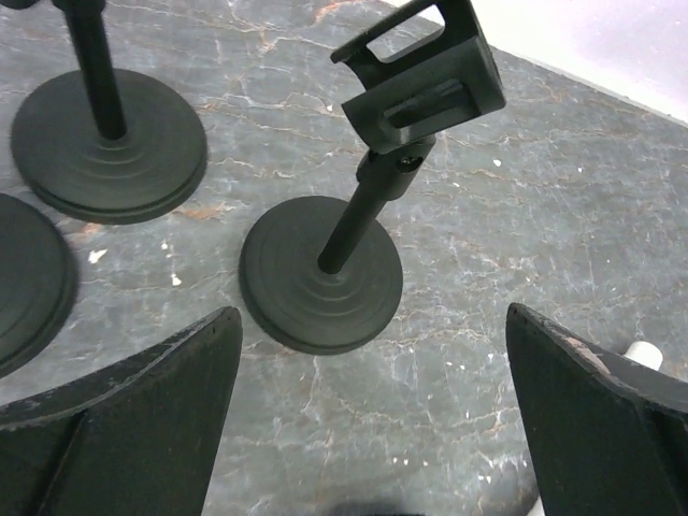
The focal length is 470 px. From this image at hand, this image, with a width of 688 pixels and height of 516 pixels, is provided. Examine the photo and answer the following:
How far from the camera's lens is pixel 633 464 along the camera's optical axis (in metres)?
0.072

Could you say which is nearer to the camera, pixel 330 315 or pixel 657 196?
pixel 330 315

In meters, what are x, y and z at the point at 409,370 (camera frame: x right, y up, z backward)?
(0.045, -0.077, -0.316)

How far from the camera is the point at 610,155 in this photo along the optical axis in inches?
18.19

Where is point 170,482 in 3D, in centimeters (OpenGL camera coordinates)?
(-3.7, -4.8, -10.1)

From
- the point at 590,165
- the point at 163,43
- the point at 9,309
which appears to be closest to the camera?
the point at 9,309

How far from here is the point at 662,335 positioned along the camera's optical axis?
15.39 inches

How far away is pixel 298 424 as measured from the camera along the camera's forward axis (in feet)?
0.930

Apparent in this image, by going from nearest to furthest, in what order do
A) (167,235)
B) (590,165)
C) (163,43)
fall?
(167,235) < (163,43) < (590,165)

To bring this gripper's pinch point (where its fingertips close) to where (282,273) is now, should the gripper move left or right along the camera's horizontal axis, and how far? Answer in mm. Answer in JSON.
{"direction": "left", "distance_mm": 48}

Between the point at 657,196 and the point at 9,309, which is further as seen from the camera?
the point at 657,196

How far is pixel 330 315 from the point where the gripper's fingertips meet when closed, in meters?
0.150

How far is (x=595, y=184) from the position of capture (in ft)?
1.441

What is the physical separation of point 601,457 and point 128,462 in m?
0.086

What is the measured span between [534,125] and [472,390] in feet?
0.901

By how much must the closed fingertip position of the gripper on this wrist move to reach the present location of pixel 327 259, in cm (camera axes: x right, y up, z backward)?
(-1.9, 1.8, -14.0)

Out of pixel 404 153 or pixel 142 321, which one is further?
pixel 142 321

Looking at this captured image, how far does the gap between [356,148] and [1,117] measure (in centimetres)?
23.4

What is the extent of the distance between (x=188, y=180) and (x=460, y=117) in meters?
0.216

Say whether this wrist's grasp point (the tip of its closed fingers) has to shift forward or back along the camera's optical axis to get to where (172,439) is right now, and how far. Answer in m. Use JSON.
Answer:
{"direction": "back", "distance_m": 0.047}

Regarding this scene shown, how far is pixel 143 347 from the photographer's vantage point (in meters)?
0.277

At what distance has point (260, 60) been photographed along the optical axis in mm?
380

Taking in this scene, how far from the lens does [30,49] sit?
32.8cm

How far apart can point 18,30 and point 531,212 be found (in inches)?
16.15

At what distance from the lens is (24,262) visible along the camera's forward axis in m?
0.262

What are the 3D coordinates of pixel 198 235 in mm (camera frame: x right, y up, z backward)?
(-94, 14, -311)

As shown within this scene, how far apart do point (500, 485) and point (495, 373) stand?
7.4 cm
